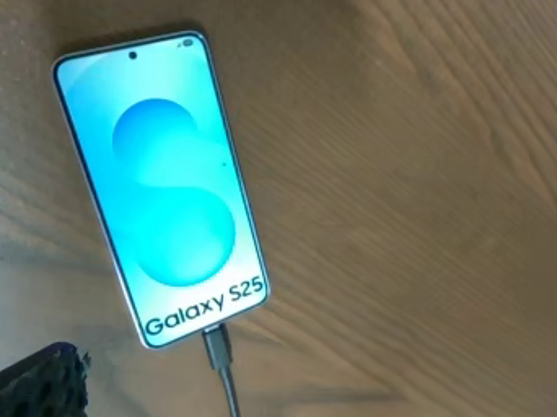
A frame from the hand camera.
The width across the phone works out to 6.9 centimeters.
The longest measurement of the phone is around 14.4 centimeters.
Relative to the camera, the phone sits at a depth of 23.9 centimeters.
